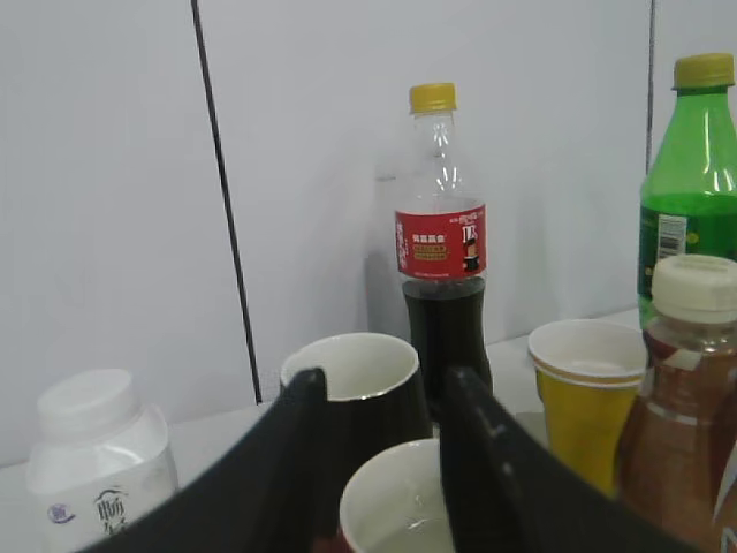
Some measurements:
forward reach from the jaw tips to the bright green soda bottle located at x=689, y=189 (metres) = 0.218
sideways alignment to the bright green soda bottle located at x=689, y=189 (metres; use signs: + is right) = 0.179
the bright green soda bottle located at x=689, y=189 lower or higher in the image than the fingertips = higher
